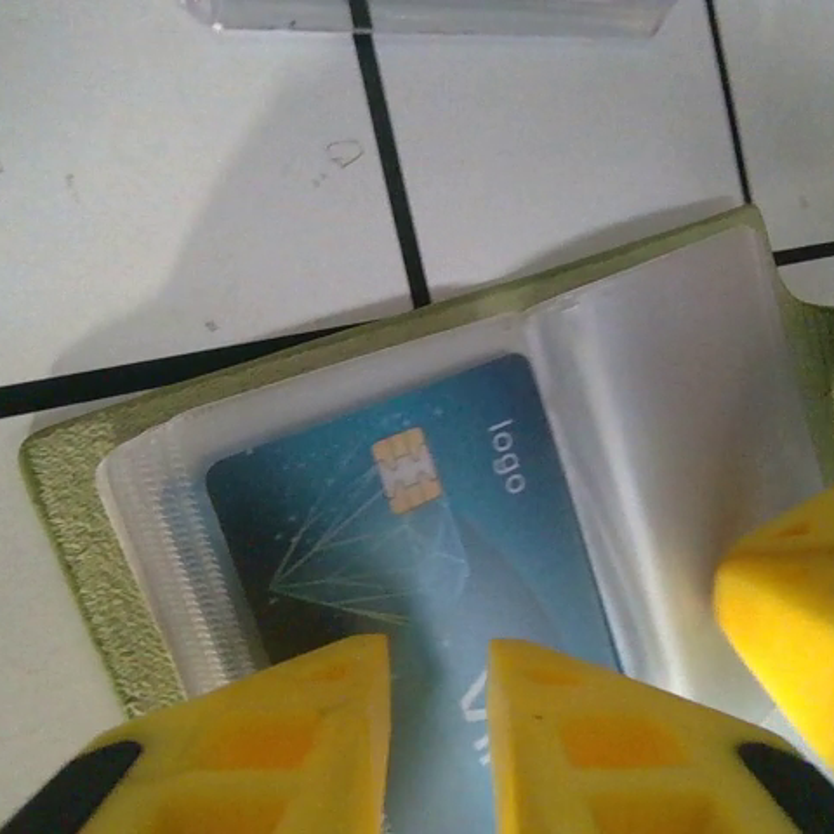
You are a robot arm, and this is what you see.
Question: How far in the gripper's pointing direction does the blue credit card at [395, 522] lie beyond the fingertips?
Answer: 0.5 in

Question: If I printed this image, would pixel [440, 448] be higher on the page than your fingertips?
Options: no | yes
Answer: yes

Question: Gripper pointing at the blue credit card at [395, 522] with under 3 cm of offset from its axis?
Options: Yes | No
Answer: Yes

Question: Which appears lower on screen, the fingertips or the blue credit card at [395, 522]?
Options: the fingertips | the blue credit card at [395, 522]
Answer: the fingertips

